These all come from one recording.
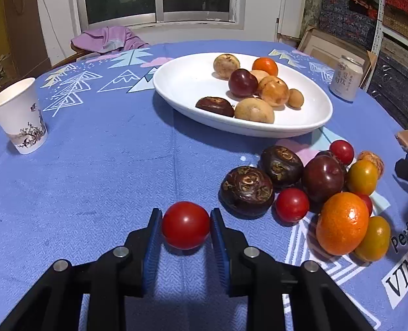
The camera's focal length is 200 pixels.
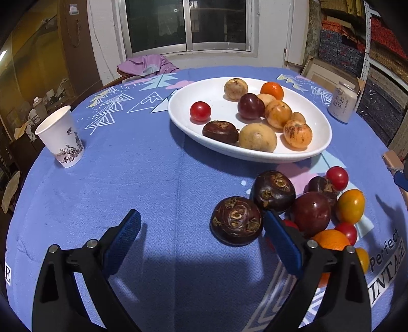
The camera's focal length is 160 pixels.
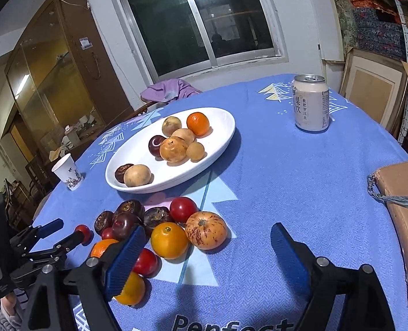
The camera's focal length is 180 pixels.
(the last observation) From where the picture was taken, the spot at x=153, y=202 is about 25cm away.
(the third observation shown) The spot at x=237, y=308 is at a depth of 11cm.
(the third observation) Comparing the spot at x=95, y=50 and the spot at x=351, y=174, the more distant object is the spot at x=95, y=50.
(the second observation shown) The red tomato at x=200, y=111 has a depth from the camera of 20cm.
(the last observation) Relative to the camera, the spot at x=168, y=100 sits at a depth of 113cm.
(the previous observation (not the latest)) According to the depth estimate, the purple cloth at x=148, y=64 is 81cm from the camera.
